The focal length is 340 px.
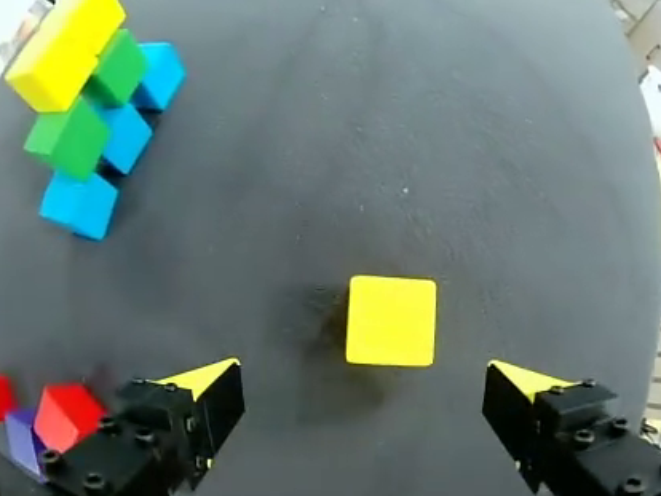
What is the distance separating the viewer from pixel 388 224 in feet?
0.50

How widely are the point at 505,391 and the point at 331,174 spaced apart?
11.9cm

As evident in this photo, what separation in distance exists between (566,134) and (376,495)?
226mm

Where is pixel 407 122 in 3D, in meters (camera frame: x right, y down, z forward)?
(0.040, -0.066, 0.165)

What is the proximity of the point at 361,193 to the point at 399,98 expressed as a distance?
63 millimetres

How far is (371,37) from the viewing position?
7.13 inches

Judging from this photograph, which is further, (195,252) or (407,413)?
(195,252)

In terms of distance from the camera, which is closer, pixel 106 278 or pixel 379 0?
pixel 106 278

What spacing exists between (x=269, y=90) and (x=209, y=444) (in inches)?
6.71

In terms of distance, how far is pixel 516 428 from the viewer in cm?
7.6

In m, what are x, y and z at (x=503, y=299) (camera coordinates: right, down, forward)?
(0.080, 0.024, 0.141)

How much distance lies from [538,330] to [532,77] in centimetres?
16.4

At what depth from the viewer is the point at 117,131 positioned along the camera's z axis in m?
0.14

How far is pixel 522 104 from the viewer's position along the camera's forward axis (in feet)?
0.55

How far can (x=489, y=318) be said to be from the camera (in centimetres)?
13.9

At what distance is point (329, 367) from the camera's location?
0.448 ft

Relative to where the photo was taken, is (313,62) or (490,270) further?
(313,62)

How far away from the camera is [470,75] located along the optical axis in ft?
0.57

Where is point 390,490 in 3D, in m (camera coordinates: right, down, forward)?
(0.024, 0.109, 0.120)

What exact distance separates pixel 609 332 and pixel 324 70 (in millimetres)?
220

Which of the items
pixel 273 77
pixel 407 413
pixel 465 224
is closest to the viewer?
pixel 407 413

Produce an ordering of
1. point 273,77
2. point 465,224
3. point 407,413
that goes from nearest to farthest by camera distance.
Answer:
1. point 407,413
2. point 465,224
3. point 273,77

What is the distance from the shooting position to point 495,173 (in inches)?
6.16
